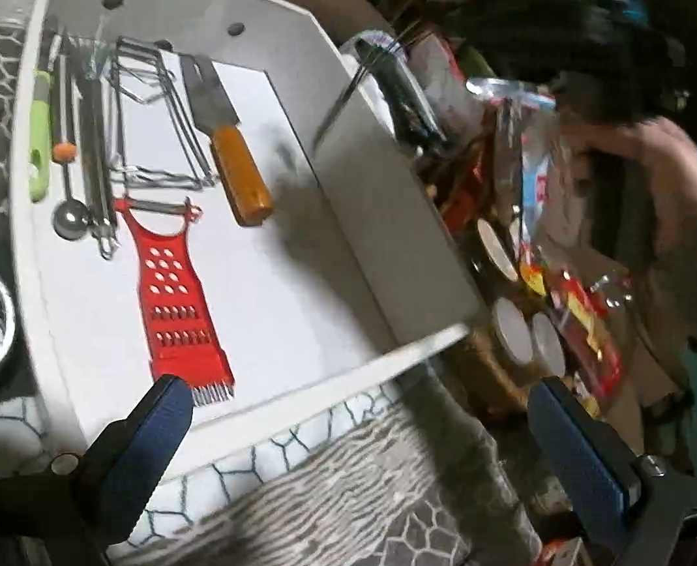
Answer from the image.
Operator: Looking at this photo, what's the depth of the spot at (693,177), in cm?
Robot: 14.8 cm
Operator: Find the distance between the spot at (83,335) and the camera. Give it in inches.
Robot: 7.6 in
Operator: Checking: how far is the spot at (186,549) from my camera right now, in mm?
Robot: 175 mm
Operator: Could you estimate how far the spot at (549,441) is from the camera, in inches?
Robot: 3.6 in
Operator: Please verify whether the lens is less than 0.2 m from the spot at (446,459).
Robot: no
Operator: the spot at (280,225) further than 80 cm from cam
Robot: no
